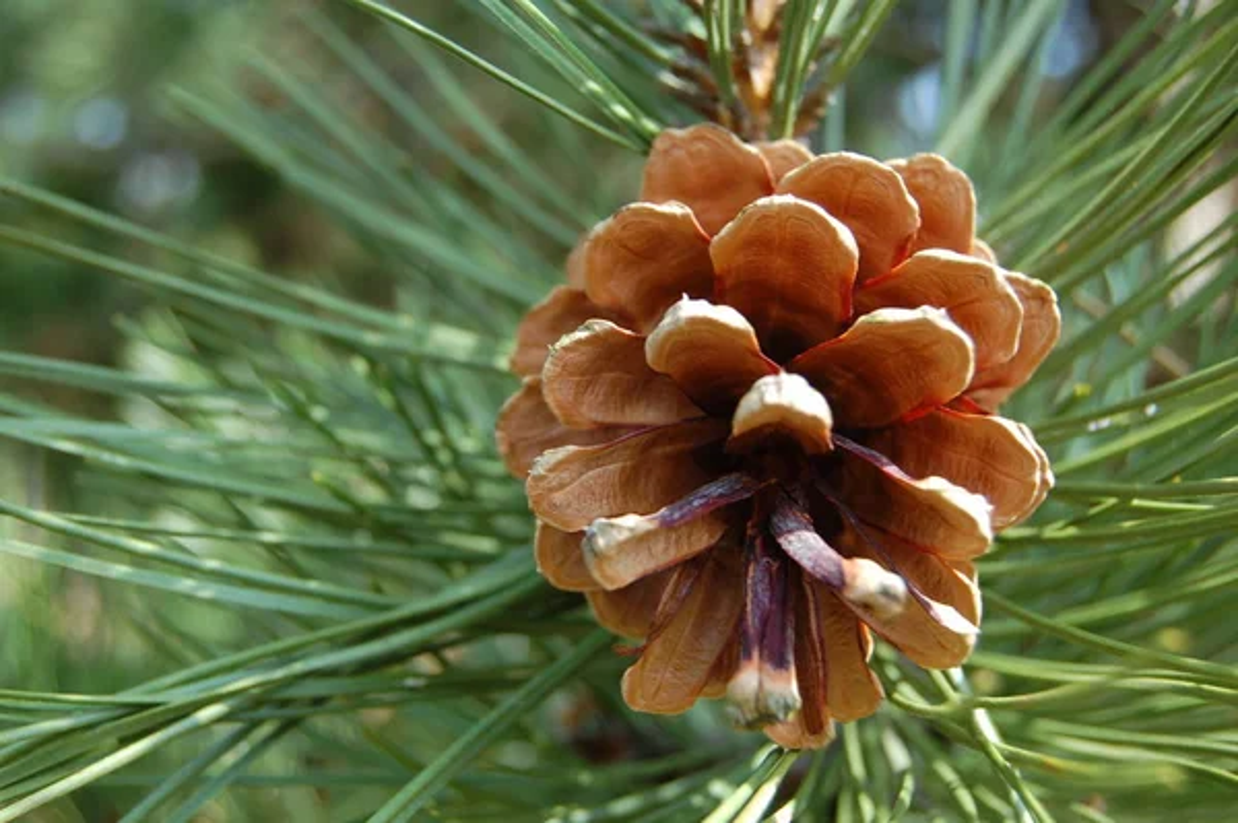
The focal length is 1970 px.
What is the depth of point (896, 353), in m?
0.205
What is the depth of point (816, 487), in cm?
21.4
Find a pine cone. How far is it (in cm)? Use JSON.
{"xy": [776, 423], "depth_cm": 20.5}
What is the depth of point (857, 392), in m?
0.212
